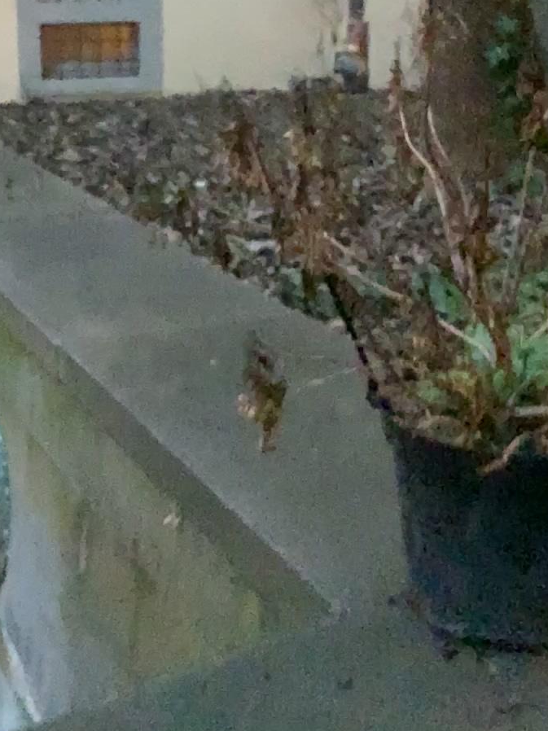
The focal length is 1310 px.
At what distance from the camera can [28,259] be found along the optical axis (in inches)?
109

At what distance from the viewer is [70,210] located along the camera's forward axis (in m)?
3.20

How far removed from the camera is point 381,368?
4.54 feet

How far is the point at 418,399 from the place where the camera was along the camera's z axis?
4.54ft

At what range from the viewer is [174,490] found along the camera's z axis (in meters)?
1.84

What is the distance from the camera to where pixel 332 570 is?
1518 millimetres

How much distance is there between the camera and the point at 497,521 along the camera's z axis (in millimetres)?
1317

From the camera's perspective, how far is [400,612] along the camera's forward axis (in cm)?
144

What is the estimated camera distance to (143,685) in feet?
6.28

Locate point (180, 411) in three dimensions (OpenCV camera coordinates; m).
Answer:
(-0.14, 0.07, 1.99)

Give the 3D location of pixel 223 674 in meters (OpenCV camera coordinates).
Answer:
(-0.05, 0.29, 1.29)
